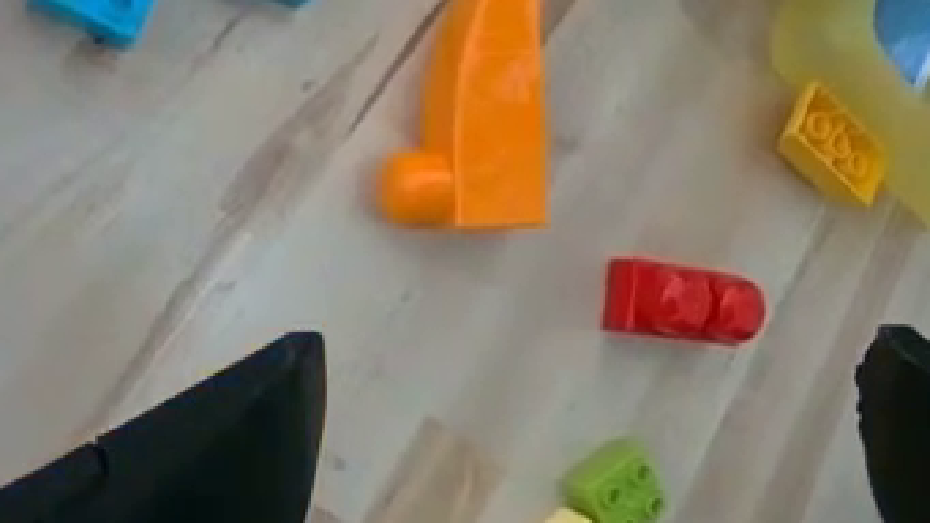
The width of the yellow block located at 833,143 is 4cm.
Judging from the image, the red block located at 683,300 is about 7cm long.
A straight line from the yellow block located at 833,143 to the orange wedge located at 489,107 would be 20cm long.
